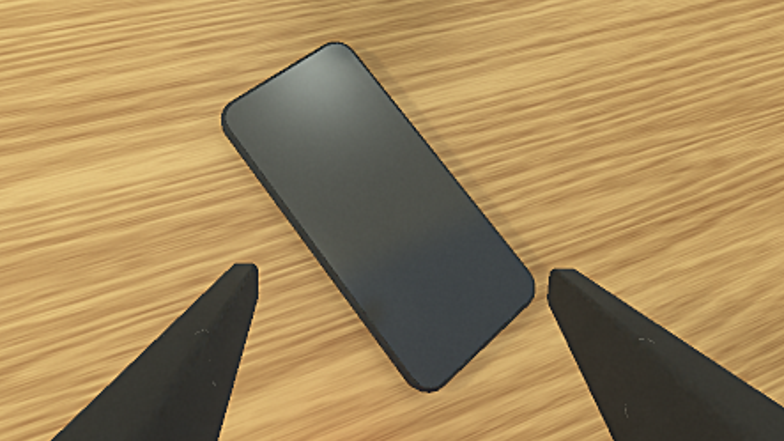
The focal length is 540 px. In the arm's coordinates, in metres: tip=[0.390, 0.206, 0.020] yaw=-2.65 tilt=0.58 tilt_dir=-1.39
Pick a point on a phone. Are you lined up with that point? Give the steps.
Phone: at (379, 213)
Going straight down, the gripper lands at: (338, 298)
Offset right in the picture ≈ 0.014 m
Offset up in the picture ≈ 0.033 m
Picture right, in the arm's axes = (cos(yaw), sin(yaw)) = (cos(-2.65), sin(-2.65)) = (-0.882, -0.472)
Picture up, in the arm's axes = (-sin(yaw), cos(yaw)) = (0.472, -0.882)
Move = offset right × picture right + offset up × picture up = 0.014 × (-0.882, -0.472) + 0.033 × (0.472, -0.882) = (0.003, -0.036) m
New position = tip + move = (0.390, 0.206) + (0.003, -0.036) = (0.393, 0.170) m
Length of the move = √(0.003² + (-0.036)²) = 0.036 m
Lined up (within 0.02 m)? 0.036 ≥ 0.02, so no
